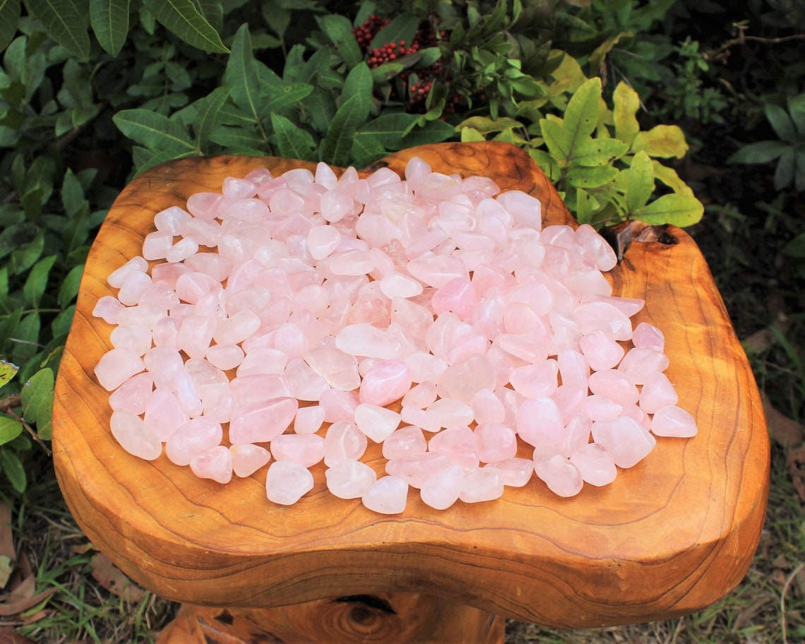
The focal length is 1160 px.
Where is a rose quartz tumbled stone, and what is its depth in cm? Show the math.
Pixel: (350, 479)
Edge pixels: (327, 481), (377, 476)
Size in the image = √((377 - 327)² + (481 - 476)²) = 50 px
True size ≈ 2.4 cm
Depth = focal length · true size / size in the image = 1160 · 2.4 / 50 = 55.7 cm
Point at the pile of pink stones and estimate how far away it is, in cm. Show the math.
Pixel: (379, 335)
Edge pixels: (93, 311), (665, 367)
Size in the image = √((665 - 93)² + (367 - 311)²) = 575 px
True size ≈ 29.7 cm
Depth = focal length · true size / size in the image = 1160 · 29.7 / 575 = 59.9 cm
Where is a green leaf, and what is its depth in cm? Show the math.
Pixel: (243, 74)
Edge pixels: (240, 26), (255, 121)
Size in the image = √((255 - 240)² + (121 - 26)²) = 96 px
True size ≈ 6.2 cm
Depth = focal length · true size / size in the image = 1160 · 6.2 / 96 = 74.9 cm
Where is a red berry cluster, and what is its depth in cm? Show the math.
Pixel: (400, 51)
Edge pixels: (366, 19), (454, 110)
Size in the image = √((454 - 366)² + (110 - 19)²) = 127 px
True size ≈ 8.7 cm
Depth = focal length · true size / size in the image = 1160 · 8.7 / 127 = 79.5 cm
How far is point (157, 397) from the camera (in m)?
0.574
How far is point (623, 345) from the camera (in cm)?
62.0
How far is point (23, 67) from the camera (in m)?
0.827
